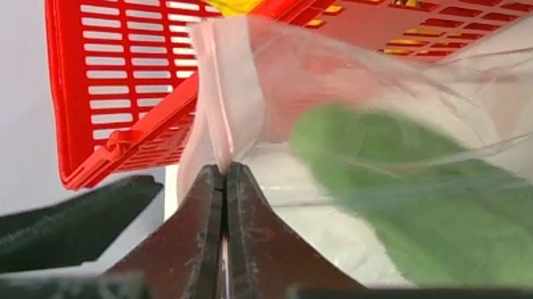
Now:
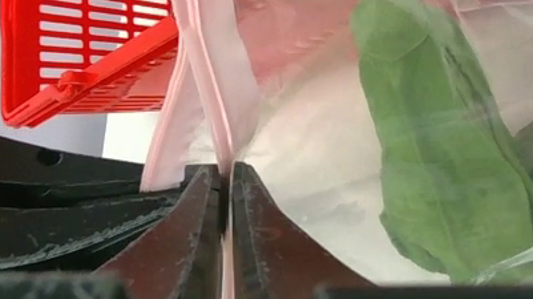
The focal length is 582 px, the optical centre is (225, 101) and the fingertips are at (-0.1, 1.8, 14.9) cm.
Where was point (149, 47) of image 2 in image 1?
[187, 97]
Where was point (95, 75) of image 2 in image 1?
[140, 131]
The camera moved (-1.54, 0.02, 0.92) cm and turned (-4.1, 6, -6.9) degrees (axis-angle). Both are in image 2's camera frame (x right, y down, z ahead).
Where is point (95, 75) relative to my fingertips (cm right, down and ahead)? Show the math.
Match in image 1: (140, 131)
Lens distortion: small
With the camera's turn undone = (140, 131) rotated by (4.1, -6, 6.9) degrees = (76, 75)
Shift in x = 76 - 95 = -19 px
Pixels from centre = 76 - 225 = -149 px
Depth = (focal length × move right - pixels from centre × move ahead) / shift = (582 × (-1.54) - (-149) × 0.92) / (-19) = (-896.28 - (-137.08)) / (-19) = -759.2 / (-19) = 40.0 cm
Right of the camera = (x - centre x) × depth / focal length = (95 - 225) × 40.0 / 582 = -8.9 cm
Down from the camera = (y - centre y) × depth / focal length = (75 - 101) × 40.0 / 582 = -1.8 cm
Offset = (right, down, depth) - fingertips = (-8.9, -1.8, 40.0) - (-0.1, 1.8, 14.9) = (-8.8, -3.6, 25.1) cm
Between the fingers? no
